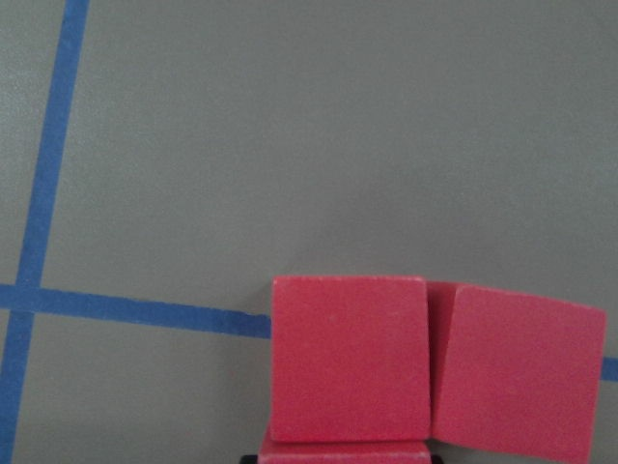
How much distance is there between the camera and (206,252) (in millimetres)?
190

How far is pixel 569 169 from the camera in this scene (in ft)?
0.662

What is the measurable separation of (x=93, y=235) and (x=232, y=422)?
0.097 metres

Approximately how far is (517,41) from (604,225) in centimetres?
9.3

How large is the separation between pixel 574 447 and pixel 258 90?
17.8 cm

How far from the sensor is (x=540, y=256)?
197 millimetres

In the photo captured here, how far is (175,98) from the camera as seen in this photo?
19.5cm

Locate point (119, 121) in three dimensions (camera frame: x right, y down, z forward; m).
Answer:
(-0.082, -0.048, 0.193)

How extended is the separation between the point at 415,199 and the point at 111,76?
0.469ft

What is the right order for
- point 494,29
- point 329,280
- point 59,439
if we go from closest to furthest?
point 329,280 < point 59,439 < point 494,29

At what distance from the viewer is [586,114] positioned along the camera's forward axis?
0.205 m

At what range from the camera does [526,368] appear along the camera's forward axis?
0.472ft

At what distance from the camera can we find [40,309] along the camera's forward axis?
0.184m

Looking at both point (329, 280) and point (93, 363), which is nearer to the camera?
point (329, 280)

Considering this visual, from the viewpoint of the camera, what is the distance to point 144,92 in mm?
195

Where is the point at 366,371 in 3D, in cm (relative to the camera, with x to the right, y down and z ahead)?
(1.8, 4.4, 14.3)

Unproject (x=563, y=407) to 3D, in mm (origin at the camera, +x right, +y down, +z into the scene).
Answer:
(82, 56, 143)

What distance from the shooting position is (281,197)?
0.635 feet

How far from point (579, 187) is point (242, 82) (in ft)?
0.518

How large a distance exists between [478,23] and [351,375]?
0.553 ft

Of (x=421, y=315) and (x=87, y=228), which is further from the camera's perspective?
(x=87, y=228)

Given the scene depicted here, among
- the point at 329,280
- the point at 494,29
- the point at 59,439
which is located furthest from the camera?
the point at 494,29
